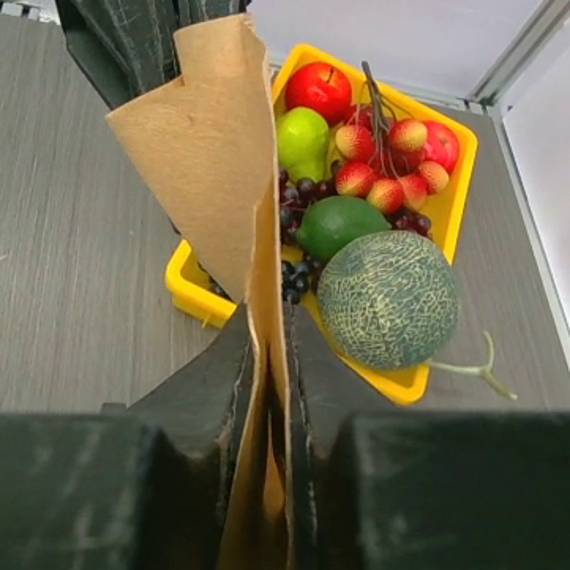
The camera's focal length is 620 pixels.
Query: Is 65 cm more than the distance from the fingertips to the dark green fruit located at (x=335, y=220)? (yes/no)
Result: Yes.
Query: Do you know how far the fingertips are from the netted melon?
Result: 33.9 cm.
